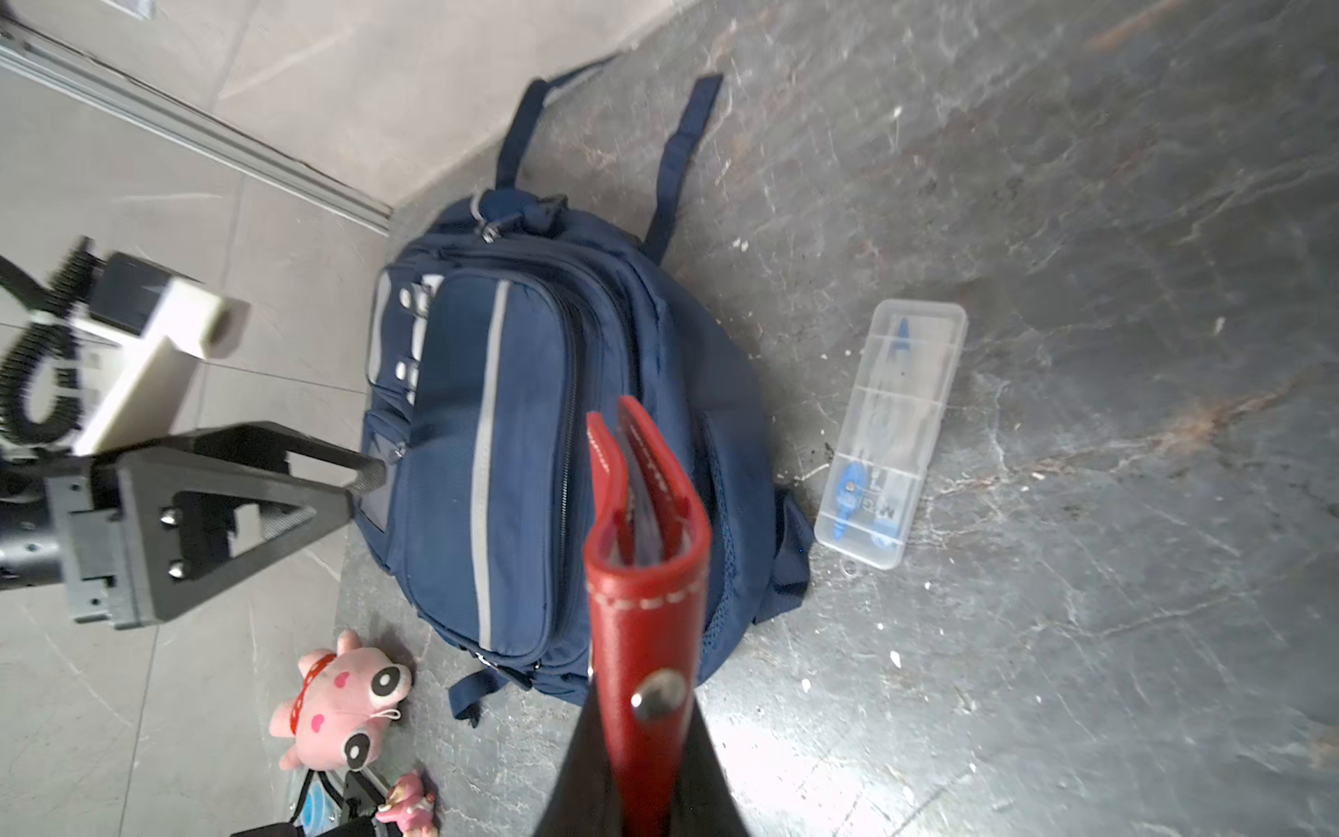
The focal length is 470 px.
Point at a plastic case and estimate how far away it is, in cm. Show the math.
Position in the image: (891, 434)
Opposite edges: (853, 558), (925, 301)
Apparent size = √((925 - 853)² + (558 - 301)²) = 267 px
Real size ≈ 12.7 cm
Distance from the camera = focal length · real size / apparent size = 470 · 12.7 / 267 = 22.4 cm
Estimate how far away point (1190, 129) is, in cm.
19.5
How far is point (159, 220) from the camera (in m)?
0.614
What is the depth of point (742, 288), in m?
0.320
